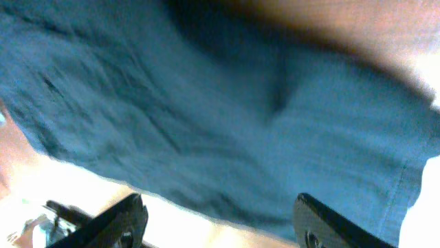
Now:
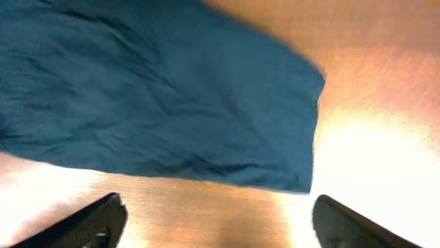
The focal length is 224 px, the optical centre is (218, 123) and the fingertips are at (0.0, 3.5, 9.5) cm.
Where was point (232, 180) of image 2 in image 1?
[264, 231]
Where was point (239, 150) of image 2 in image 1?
[271, 200]
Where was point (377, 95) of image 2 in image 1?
out of view
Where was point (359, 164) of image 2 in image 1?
out of view
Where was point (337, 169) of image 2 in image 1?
out of view
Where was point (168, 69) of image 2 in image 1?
[169, 98]
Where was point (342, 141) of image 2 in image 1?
out of view
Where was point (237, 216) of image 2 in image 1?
out of view
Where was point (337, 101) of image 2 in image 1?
out of view
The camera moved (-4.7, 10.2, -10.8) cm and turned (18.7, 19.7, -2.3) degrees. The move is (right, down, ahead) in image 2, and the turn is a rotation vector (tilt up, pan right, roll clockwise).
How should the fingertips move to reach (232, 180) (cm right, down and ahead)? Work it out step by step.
Match in image 1: (264, 231)
Lens distortion: small
Corrected for the turn = (264, 231) rotated by (-18.7, -19.7, 2.3) degrees = (180, 342)
Shift in y = 342 - 180 = 162 px
Pixels from centre = 342 - 123 = 219 px
Depth = (focal length * move down - pixels from centre * move ahead) / shift = (224 * 10.2 - 219 * (-10.8)) / 162 = (2284.8 - (-2365.2)) / 162 = 4650 / 162 = 28.7 cm
Right of the camera = (x - centre x) * depth / focal length = (232 - 218) * 28.7 / 224 = 1.8 cm
Down from the camera = (y - centre y) * depth / focal length = (180 - 123) * 28.7 / 224 = 7.3 cm
Offset = (right, down, depth) - fingertips = (1.8, 7.3, 28.7) - (0.0, 3.5, 9.5) = (1.8, 3.8, 19.2) cm
Between the fingers? no
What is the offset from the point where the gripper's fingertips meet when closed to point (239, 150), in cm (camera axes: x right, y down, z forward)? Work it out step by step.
Match in image 1: (271, 200)
Lens distortion: small
Corrected for the turn = (271, 200) rotated by (-18.7, -19.7, 2.3) degrees = (189, 294)
Shift in y = 294 - 150 = 144 px
Pixels from centre = 294 - 123 = 171 px
Depth = (focal length * move down - pixels from centre * move ahead) / shift = (224 * 10.2 - 171 * (-10.8)) / 144 = (2284.8 - (-1846.8)) / 144 = 4131.6 / 144 = 28.7 cm
Right of the camera = (x - centre x) * depth / focal length = (239 - 218) * 28.7 / 224 = 2.7 cm
Down from the camera = (y - centre y) * depth / focal length = (150 - 123) * 28.7 / 224 = 3.5 cm
Offset = (right, down, depth) - fingertips = (2.7, 3.5, 28.7) - (0.0, 3.5, 9.5) = (2.7, 0.0, 19.2) cm
Between the fingers? no
